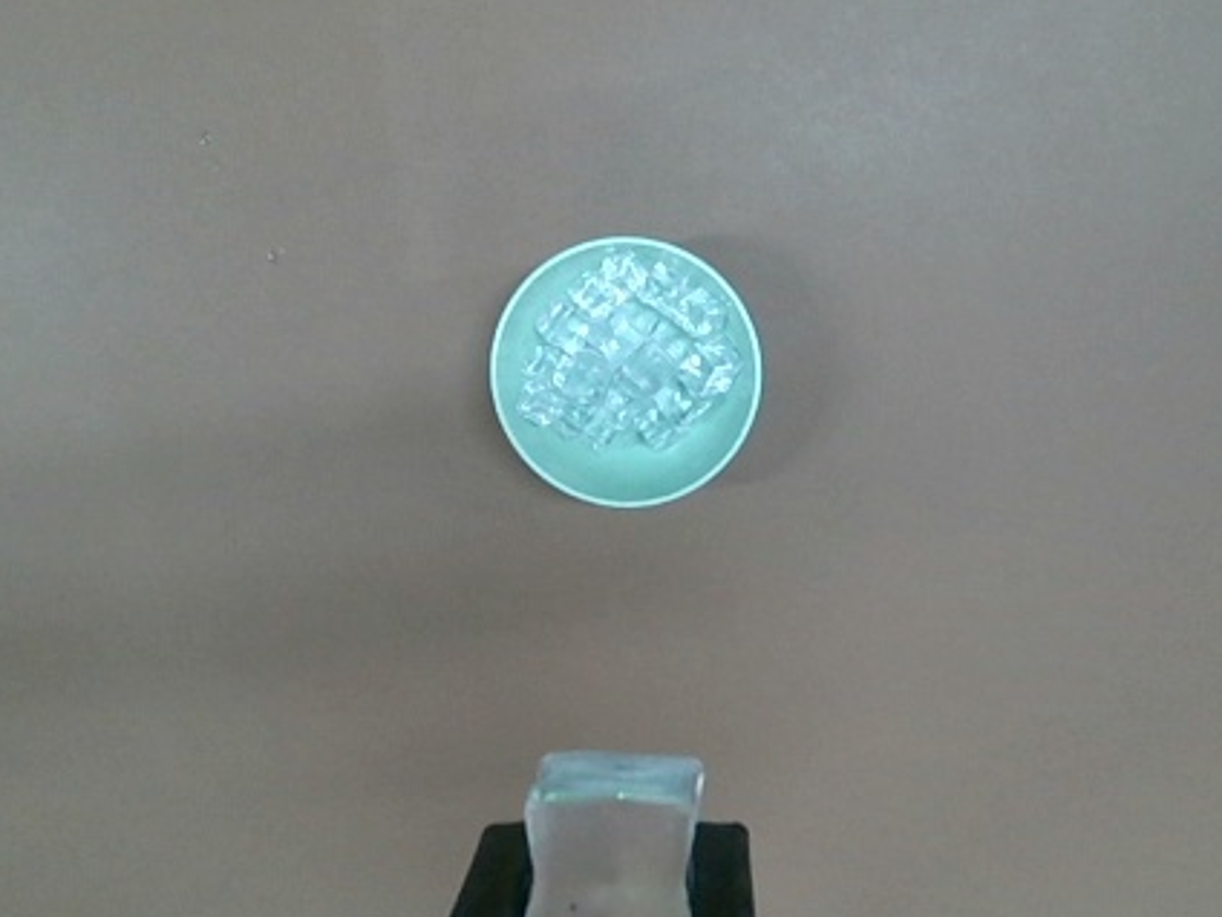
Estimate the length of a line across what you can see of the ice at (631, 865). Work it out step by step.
Actual size ≈ 2.1 cm
Edge pixels: (530, 858), (686, 869)
Size in pixels = √((686 - 530)² + (869 - 858)²) = 156 px
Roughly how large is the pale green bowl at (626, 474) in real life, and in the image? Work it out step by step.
Actual size ≈ 13.5 cm
Edge pixels: (491, 371), (762, 371)
Size in pixels = 762 - 491 = 271 px
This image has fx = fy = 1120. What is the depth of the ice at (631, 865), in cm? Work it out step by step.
Distance = focal length × actual size / size in pixels = 1120 × 2.1 / 156 = 15.1 cm
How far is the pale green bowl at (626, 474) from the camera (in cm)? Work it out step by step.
Distance = focal length × actual size / size in pixels = 1120 × 13.5 / 271 = 55.8 cm
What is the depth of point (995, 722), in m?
0.639
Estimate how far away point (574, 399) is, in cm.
57.7
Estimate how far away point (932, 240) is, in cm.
57.9
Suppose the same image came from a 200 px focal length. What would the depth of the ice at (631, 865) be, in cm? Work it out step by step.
Distance = focal length × actual size / size in pixels = 200 × 2.1 / 156 = 2.7 cm
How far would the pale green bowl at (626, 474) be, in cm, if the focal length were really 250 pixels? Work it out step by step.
Distance = focal length × actual size / size in pixels = 250 × 13.5 / 271 = 12.5 cm
